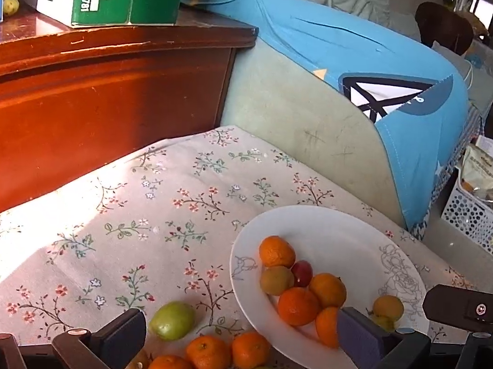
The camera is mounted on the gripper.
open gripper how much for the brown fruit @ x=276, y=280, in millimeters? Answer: About 28 mm, judging by the image.
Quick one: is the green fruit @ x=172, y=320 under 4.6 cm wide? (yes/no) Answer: yes
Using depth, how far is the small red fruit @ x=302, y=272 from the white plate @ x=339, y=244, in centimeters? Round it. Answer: 8 cm or so.
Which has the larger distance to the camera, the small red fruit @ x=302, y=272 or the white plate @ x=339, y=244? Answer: I think the white plate.
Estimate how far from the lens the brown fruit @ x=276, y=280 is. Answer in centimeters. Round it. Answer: It's about 28 cm away.
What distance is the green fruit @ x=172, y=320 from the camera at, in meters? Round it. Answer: Around 0.24 m.
